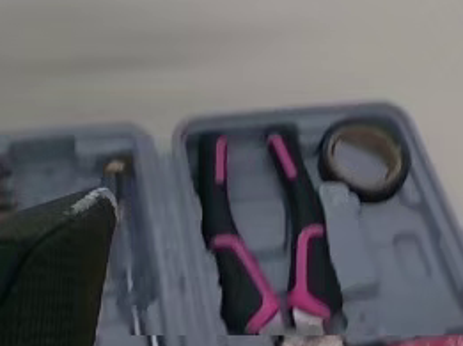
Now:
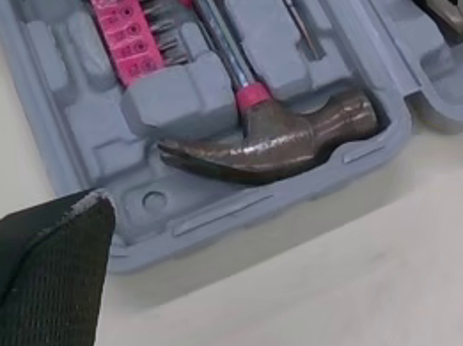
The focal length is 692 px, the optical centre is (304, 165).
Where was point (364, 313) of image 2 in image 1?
out of view
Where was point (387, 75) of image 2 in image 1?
out of view
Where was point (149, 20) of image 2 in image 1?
out of view
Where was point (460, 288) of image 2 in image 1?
out of view
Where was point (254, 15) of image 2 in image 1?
out of view
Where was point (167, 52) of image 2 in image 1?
out of view
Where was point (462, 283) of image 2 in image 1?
out of view
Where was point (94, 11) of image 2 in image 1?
out of view
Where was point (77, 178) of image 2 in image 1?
out of view
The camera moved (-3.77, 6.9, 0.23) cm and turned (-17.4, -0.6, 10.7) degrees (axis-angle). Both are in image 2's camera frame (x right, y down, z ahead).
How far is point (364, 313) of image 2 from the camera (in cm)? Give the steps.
Match in image 1: out of view, so can't triangulate
Depth by eye ≈ 23.8 cm
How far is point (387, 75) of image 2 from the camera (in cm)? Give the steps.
Match in image 1: out of view, so can't triangulate
Depth by eye ≈ 24.9 cm
